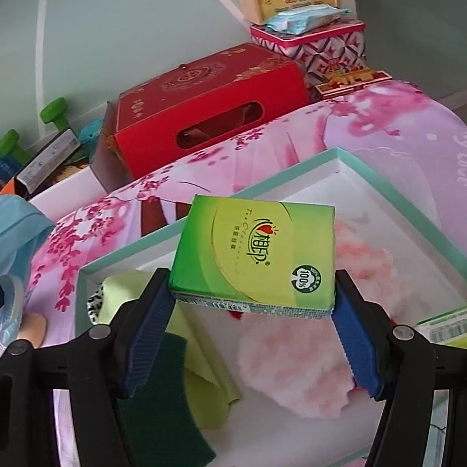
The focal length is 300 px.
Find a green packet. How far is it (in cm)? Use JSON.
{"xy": [246, 256], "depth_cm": 11.2}
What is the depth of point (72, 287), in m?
0.286
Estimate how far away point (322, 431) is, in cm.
13.8
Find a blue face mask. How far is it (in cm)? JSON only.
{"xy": [7, 230], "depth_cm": 12.6}
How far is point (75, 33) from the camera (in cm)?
51.9
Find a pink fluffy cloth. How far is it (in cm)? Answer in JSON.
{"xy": [295, 361], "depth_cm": 14.2}
